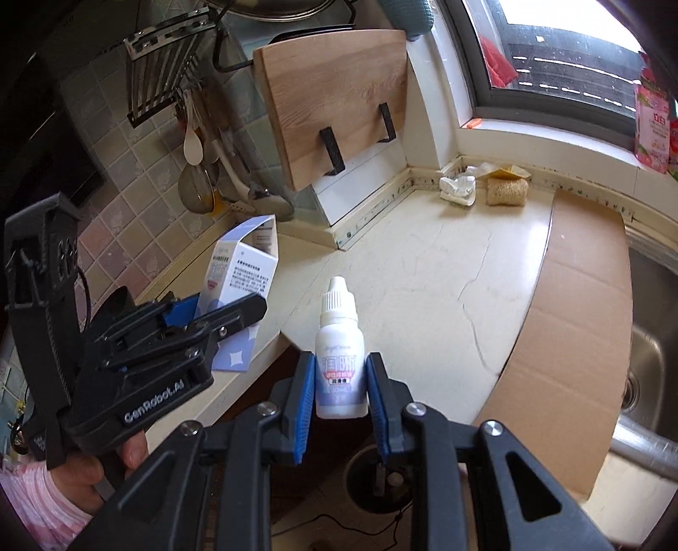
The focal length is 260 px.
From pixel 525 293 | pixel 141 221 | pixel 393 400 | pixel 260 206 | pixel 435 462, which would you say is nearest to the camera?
pixel 435 462

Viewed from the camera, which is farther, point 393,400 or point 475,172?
point 475,172

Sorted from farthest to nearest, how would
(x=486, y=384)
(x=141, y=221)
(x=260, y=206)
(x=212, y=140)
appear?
(x=141, y=221) → (x=260, y=206) → (x=212, y=140) → (x=486, y=384)

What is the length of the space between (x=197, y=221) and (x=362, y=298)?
2.116 ft

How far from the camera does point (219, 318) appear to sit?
0.136 meters

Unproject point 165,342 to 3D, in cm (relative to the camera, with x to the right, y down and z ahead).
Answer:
(-8.6, 2.5, 10.5)

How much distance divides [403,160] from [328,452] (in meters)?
0.880

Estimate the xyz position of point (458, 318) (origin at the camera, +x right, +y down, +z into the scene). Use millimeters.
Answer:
(144, 34, 294)

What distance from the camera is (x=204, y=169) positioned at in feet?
1.525

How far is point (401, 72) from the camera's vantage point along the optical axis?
340 mm

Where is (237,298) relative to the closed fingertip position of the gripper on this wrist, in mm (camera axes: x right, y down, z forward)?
(-68, -32, 30)

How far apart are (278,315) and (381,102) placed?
1.351 ft

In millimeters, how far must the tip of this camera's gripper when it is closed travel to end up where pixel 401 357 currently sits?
180

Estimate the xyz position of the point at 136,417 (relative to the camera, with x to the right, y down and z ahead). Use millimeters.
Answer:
(-81, 50, 70)

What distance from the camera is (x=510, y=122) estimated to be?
1.365 feet

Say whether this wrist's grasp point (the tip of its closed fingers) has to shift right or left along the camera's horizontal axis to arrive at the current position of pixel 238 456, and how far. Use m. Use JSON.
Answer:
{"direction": "left", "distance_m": 0.028}

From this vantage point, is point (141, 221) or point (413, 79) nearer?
point (413, 79)

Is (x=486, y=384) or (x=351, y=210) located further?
(x=351, y=210)

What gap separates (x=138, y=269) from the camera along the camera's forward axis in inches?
25.01

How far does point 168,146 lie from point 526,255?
91.5 centimetres

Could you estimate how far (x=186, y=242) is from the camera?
2.374 feet

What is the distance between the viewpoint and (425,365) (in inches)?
10.68

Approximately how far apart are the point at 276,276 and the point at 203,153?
30.4cm

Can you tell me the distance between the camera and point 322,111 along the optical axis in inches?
11.70

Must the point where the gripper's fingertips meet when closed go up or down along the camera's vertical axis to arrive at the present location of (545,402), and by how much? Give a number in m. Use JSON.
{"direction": "down", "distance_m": 0.073}

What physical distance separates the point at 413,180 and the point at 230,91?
437mm

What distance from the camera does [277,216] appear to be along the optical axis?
21.34 inches
